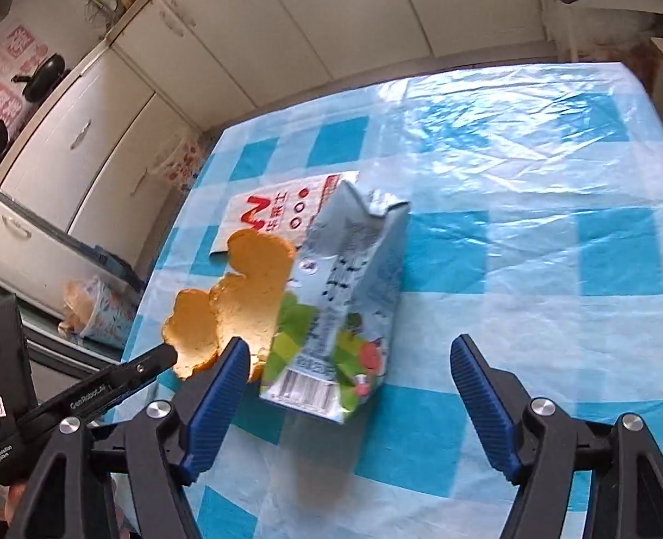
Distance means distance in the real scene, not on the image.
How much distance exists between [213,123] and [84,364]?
3.981 feet

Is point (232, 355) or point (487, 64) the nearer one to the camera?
point (232, 355)

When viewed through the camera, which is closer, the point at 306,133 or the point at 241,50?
the point at 306,133

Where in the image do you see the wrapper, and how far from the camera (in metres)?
(275,214), 0.281 metres

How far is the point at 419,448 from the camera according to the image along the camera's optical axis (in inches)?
6.00

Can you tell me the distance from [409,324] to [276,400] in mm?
87

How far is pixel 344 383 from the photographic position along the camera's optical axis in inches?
5.98

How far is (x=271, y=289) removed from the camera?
23.0cm

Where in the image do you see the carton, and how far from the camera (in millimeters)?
[345, 307], 163 millimeters

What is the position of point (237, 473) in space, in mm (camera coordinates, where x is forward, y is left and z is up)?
(194, 66, -141)

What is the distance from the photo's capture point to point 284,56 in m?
0.99

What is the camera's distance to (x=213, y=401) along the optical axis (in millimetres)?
86

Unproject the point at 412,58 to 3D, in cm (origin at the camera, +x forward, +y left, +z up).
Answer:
(88.3, -24.7, 66.5)

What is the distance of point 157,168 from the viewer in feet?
3.47

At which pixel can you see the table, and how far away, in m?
(541, 247), 0.164 m

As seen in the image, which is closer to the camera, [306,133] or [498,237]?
[498,237]

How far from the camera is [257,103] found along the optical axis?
4.013ft

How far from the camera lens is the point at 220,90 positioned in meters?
1.18

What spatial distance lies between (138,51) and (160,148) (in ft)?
1.48

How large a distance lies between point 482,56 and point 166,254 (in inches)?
39.58
